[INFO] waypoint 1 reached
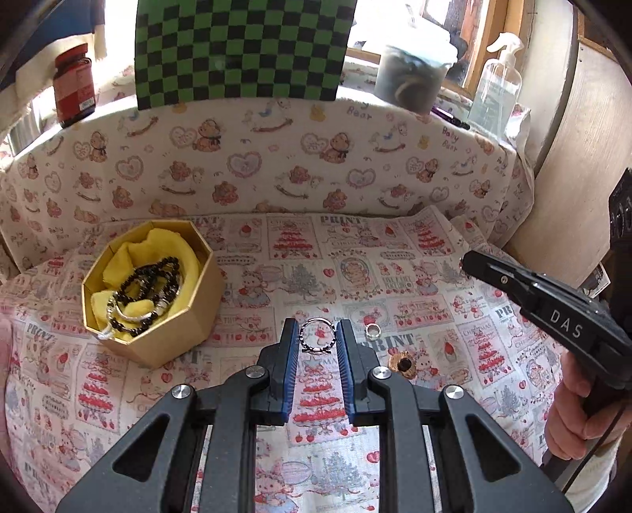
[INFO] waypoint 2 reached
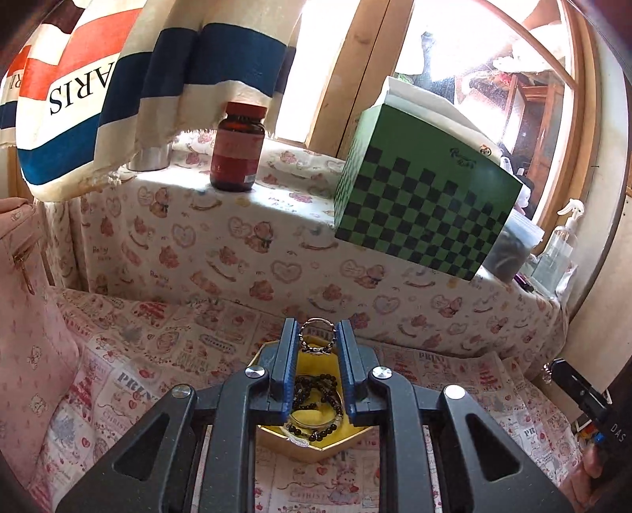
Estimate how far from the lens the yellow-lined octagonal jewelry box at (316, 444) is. ~153 mm.
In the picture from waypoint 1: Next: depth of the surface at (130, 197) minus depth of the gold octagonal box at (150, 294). ~47 mm.
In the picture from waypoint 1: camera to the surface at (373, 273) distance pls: ~239 mm.
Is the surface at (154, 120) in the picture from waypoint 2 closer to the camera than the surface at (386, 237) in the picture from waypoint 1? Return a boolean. True
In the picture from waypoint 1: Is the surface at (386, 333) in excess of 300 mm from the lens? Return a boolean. False
